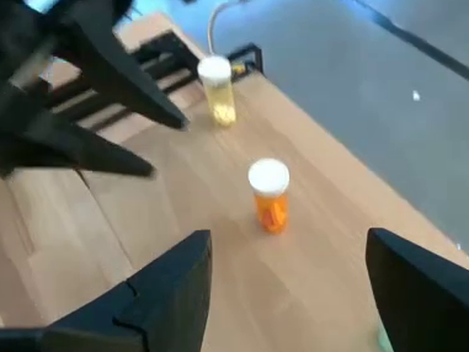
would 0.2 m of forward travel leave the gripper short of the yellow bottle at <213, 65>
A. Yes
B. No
A
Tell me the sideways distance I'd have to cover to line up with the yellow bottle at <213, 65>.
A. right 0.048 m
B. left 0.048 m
B
